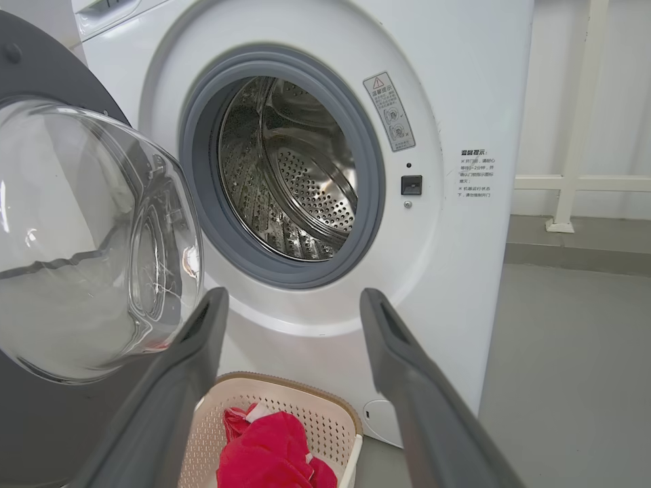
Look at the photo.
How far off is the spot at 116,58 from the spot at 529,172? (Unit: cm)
110.3 cm.

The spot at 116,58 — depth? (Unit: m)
0.440 m.

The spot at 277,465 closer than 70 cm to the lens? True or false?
True.

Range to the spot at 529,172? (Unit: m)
1.062 m.

